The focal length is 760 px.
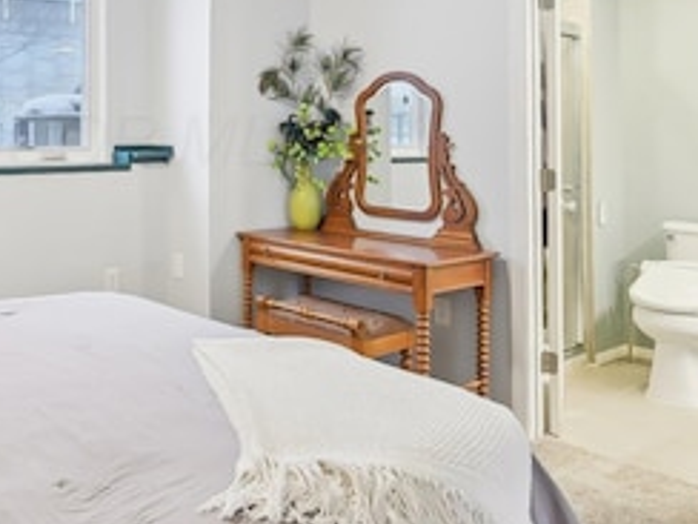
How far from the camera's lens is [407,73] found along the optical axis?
3.51m

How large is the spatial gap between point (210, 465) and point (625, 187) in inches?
157

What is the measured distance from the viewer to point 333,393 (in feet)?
5.22

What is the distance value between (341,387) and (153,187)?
2212 mm

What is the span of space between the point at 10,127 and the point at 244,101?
111 centimetres

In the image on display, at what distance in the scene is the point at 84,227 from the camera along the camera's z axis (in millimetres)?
3281

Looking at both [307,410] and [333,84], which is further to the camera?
[333,84]

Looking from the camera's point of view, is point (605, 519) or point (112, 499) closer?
point (112, 499)

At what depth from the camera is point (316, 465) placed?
1.29 metres

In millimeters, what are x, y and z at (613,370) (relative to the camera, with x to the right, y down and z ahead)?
(1307, 530, 4734)

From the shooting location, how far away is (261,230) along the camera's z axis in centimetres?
370

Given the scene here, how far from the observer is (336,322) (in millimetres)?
3205

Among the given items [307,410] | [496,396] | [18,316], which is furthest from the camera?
[496,396]

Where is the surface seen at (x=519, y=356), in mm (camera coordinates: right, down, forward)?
(610, 345, 3395)

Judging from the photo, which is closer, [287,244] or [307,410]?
[307,410]

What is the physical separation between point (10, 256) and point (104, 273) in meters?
0.49

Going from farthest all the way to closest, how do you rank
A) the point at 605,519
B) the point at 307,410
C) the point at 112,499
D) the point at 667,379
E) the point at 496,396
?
the point at 667,379 → the point at 496,396 → the point at 605,519 → the point at 307,410 → the point at 112,499

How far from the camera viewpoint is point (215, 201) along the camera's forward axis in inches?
136

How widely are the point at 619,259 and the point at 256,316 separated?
233cm

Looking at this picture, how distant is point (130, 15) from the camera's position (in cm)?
340

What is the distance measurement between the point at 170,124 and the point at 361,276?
1172 millimetres

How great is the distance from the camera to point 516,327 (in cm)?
337

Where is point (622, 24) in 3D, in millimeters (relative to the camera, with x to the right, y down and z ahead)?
(1460, -1362, 4670)
